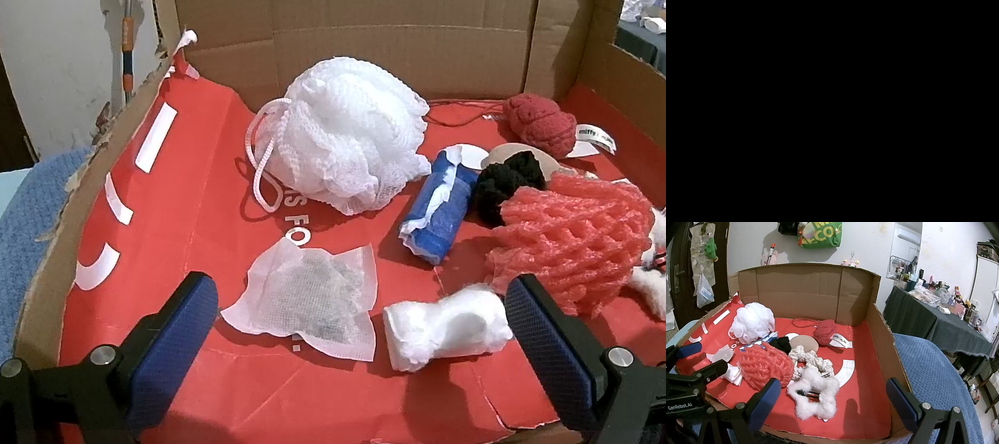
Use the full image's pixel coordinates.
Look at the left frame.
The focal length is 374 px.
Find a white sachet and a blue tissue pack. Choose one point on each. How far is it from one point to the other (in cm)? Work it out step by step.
White sachet: pixel (309, 301), depth ~ 14.2 cm
Blue tissue pack: pixel (439, 211), depth ~ 17.4 cm
Difference across the image ~ 6.7 cm
Depth difference = 17.4 - 14.2 = 3.2 cm
Total distance = sqrt(difference across the image**2 + depth difference**2) = sqrt(6.7**2 + 3.2**2) = 7.4 cm
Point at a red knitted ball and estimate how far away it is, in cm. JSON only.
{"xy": [541, 122], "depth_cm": 23.9}
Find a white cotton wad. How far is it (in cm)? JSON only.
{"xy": [447, 327], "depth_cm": 12.3}
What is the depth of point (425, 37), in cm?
26.7
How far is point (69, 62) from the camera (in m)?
0.952
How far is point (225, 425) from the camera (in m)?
0.101
